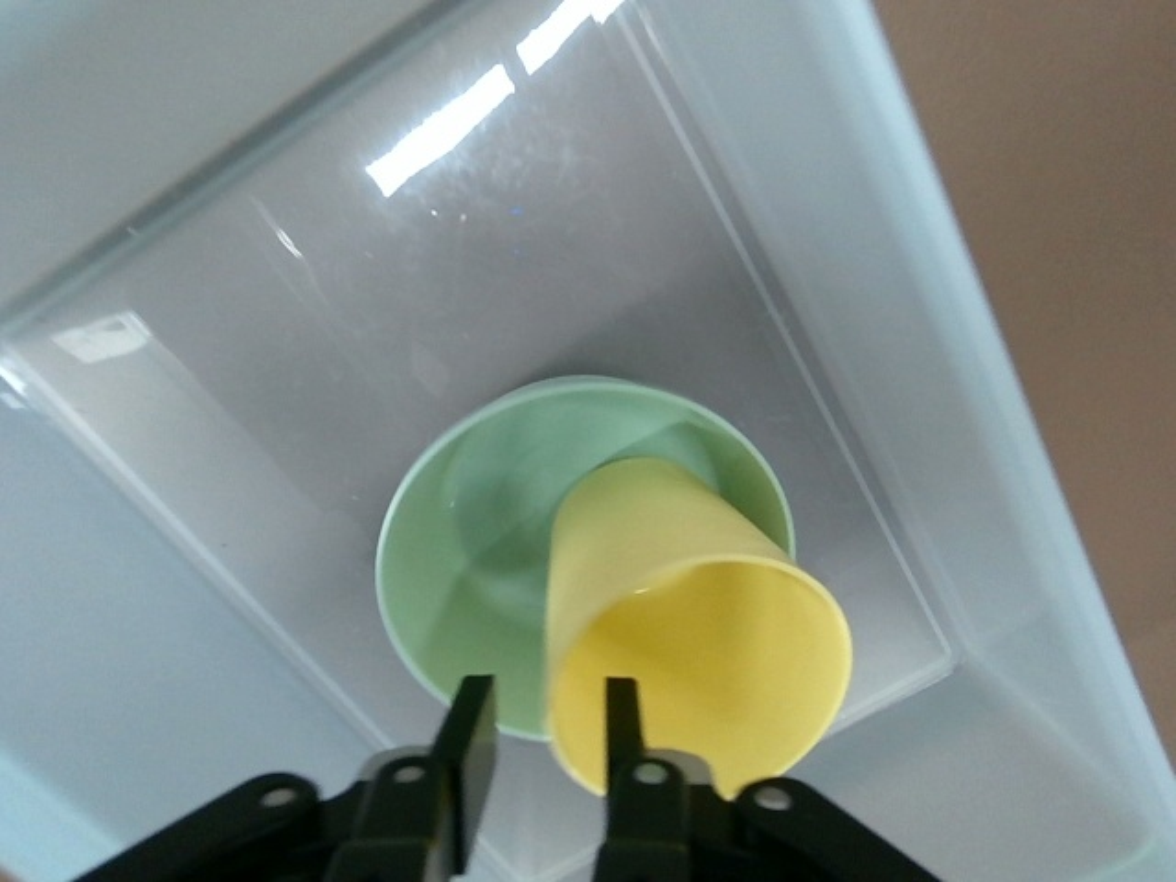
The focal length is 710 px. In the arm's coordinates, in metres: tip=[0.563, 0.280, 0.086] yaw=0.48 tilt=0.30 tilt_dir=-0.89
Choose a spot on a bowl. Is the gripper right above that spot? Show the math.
Bowl: at (478, 533)
Going straight down, the gripper lands at: (549, 718)
Gap right in the image ≈ -0.022 m
Gap up in the image ≈ 0.007 m
Image right, in the arm's axes = (cos(yaw), sin(yaw)) = (cos(0.48), sin(0.48)) = (0.887, 0.462)
Image up, in the arm's axes = (-sin(yaw), cos(yaw)) = (-0.462, 0.887)
Move = gap right × image right + gap up × image up = -0.022 × (0.887, 0.462) + 0.007 × (-0.462, 0.887) = (-0.023, -0.004) m
New position = tip + move = (0.563, 0.280) + (-0.023, -0.004) = (0.540, 0.276) m
Distance to move = √((-0.023)² + (-0.004)²) = 0.023 m
Lined up (within 0.02 m)? 0.023 ≥ 0.02, so no
